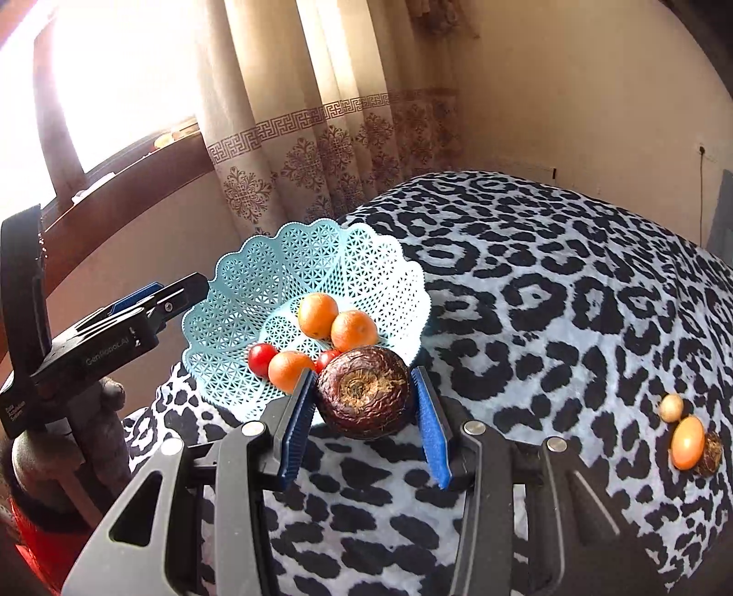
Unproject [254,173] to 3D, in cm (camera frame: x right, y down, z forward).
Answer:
(-23.9, -28.1, 53.5)

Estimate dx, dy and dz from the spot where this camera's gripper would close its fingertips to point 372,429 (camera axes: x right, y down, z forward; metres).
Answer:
(0.002, 0.012, -0.029)

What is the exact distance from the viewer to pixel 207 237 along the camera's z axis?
0.617 m

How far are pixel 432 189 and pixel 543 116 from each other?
1276 millimetres

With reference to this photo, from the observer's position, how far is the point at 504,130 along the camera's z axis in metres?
1.214

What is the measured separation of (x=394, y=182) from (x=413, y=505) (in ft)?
3.571

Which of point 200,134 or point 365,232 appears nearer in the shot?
point 365,232

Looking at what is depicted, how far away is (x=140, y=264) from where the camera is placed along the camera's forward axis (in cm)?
49.3

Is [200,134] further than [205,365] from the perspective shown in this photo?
Yes

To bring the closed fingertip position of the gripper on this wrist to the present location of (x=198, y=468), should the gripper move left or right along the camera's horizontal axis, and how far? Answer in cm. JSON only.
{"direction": "left", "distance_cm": 4.9}

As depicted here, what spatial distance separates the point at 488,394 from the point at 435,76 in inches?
61.71

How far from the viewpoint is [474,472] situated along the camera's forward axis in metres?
0.062

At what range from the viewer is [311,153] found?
614 millimetres

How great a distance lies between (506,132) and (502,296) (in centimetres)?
148.7

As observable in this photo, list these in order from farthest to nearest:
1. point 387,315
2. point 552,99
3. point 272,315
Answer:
1. point 552,99
2. point 272,315
3. point 387,315

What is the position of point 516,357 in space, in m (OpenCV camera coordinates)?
(0.127, 0.046, 0.209)

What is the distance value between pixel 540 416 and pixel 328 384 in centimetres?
16.6

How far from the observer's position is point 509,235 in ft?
1.041

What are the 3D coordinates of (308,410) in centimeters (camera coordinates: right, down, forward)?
(-2.1, 4.1, 10.1)

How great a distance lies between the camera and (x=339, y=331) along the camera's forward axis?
0.747ft

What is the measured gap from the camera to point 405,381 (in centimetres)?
10.8

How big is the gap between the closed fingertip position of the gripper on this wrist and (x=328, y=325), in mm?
118

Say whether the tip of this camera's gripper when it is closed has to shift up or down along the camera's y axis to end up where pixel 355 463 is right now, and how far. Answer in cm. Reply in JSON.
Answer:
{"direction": "down", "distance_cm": 7.6}

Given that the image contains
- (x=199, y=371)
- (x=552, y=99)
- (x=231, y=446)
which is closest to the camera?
(x=231, y=446)

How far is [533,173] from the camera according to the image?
1.267m

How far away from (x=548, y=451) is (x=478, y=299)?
216 millimetres
